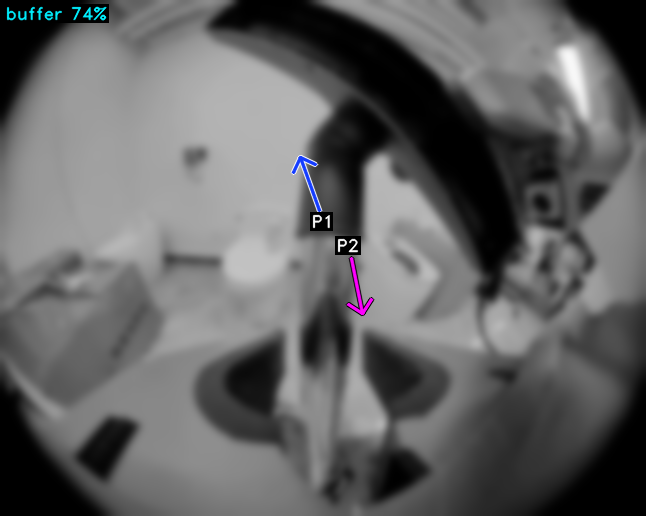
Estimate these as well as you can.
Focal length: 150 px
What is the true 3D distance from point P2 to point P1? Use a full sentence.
Between point P2 and point P1, the distance is 1.34 metres.
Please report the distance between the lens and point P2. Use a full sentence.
The estimated depth of point P2 from the camera is 1.12 metres.
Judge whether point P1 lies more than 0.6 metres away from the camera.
yes
